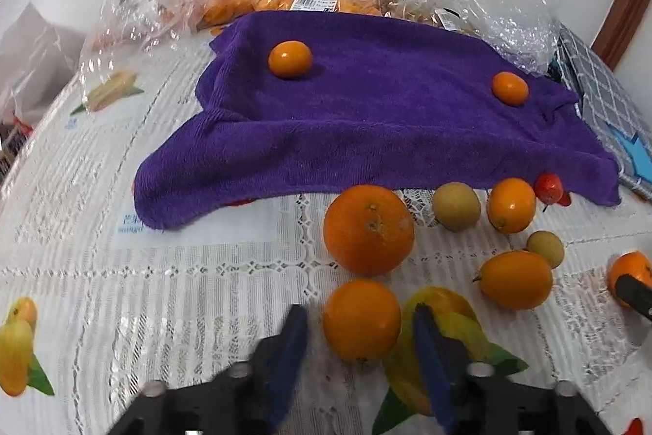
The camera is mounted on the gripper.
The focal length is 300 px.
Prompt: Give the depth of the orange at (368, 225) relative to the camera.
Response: That's 0.122 m.

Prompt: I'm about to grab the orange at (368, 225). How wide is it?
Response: That'd be about 0.038 m.

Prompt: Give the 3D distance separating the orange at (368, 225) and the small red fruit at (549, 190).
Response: Approximately 0.156 m.

